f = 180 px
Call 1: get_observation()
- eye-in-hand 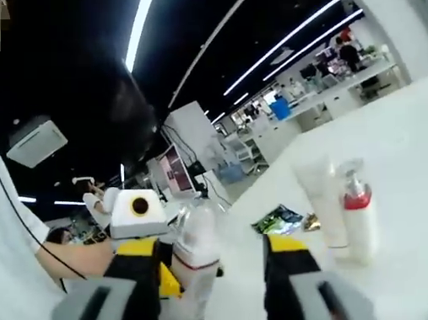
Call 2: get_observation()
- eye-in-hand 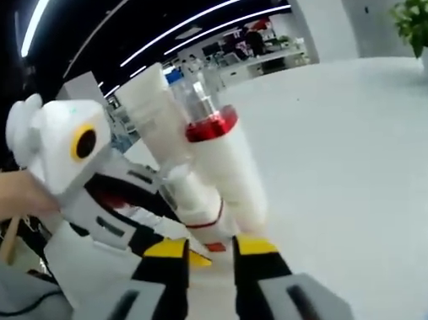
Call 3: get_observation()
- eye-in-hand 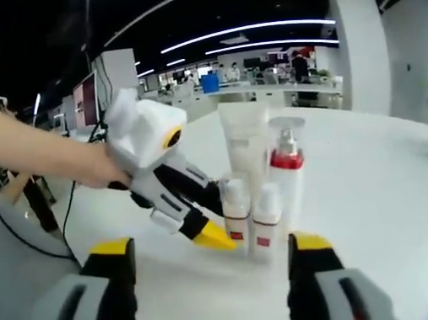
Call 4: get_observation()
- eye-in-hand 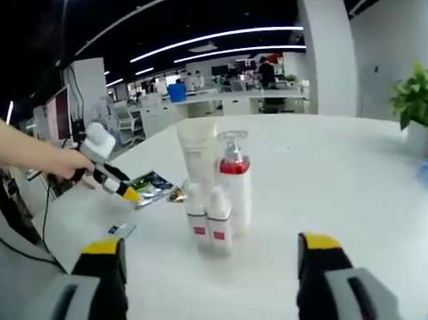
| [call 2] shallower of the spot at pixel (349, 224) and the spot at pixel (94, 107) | The spot at pixel (94, 107). |
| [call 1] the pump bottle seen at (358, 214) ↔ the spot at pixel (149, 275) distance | 22 cm. |
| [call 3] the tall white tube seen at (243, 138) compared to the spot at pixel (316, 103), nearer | The tall white tube seen at (243, 138). |
